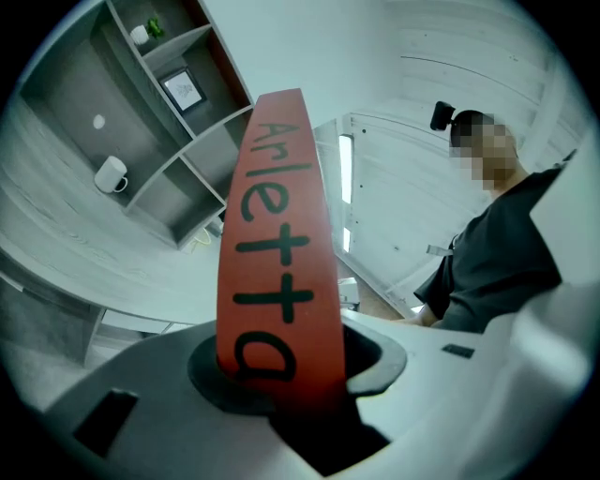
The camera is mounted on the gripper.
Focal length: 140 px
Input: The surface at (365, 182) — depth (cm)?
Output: Roughly 234.8 centimeters
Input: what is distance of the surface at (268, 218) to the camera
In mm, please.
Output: Roughly 70 millimeters
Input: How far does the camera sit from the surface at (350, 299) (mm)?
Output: Roughly 216 millimeters
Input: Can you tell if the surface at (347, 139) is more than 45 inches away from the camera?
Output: Yes
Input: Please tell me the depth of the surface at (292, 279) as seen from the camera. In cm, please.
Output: Roughly 6.0 centimeters
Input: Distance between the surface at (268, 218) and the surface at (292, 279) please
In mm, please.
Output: Roughly 32 millimeters
